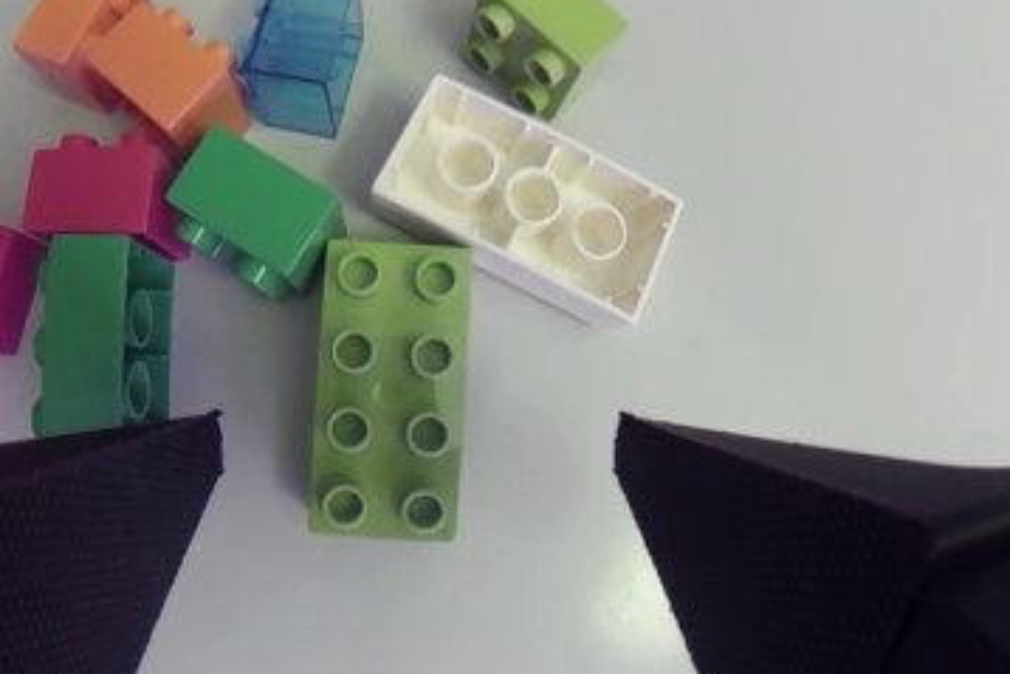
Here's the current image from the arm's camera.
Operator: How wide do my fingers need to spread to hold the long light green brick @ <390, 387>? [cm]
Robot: Somewhere near 3.0 centimetres.
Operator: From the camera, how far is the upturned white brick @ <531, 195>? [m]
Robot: 0.142 metres from the camera.
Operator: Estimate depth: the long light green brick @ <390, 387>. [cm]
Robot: 12.9 centimetres from the camera.
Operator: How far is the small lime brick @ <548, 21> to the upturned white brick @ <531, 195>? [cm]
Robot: Somewhere around 4.0 centimetres.
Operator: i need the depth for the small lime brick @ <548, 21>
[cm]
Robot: 13.5 centimetres from the camera.
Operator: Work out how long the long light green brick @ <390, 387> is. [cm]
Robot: I'd put the long light green brick @ <390, 387> at 6.1 centimetres.
